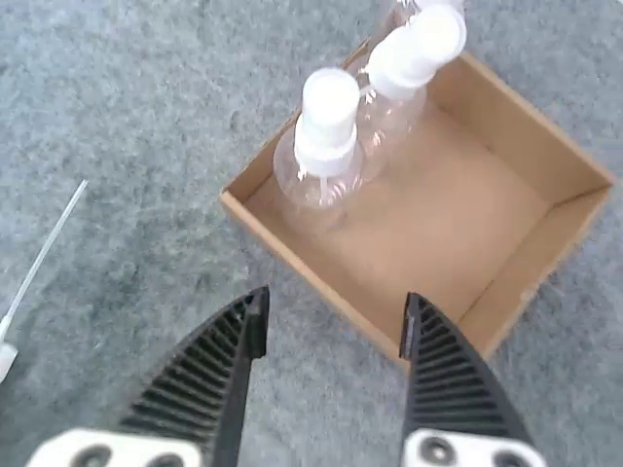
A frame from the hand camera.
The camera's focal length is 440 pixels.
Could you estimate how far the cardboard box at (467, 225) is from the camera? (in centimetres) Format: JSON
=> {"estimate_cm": 29.1}
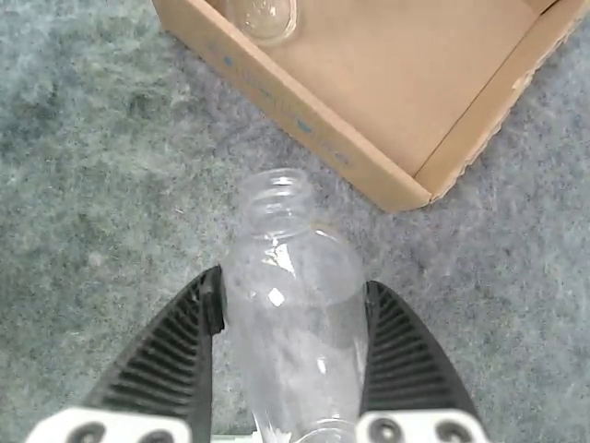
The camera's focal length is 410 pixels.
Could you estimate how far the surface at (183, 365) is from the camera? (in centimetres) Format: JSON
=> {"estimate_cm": 9.5}
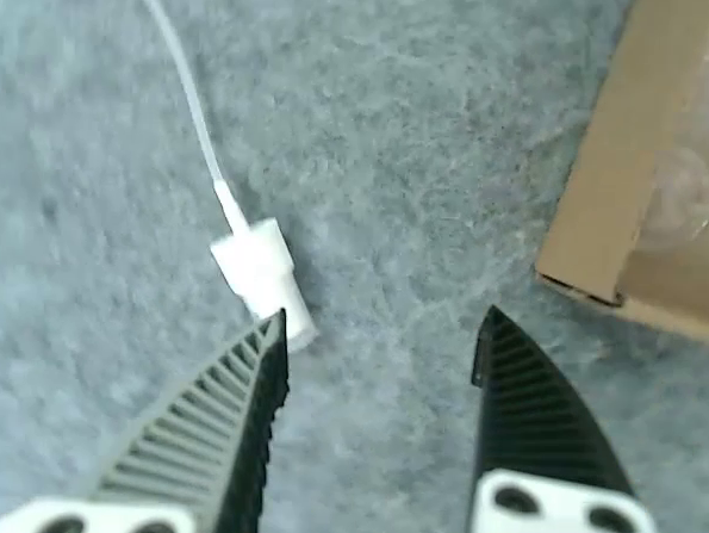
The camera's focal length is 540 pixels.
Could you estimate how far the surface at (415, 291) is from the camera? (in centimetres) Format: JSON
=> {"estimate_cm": 18.4}
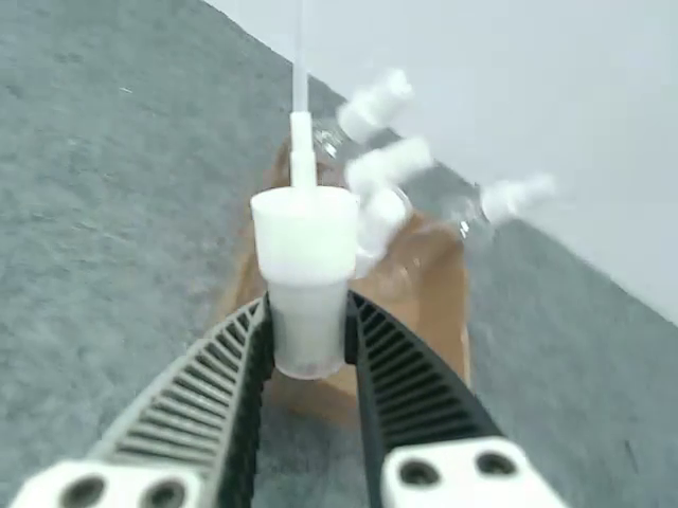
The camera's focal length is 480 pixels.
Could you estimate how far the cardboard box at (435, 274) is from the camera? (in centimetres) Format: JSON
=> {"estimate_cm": 35.3}
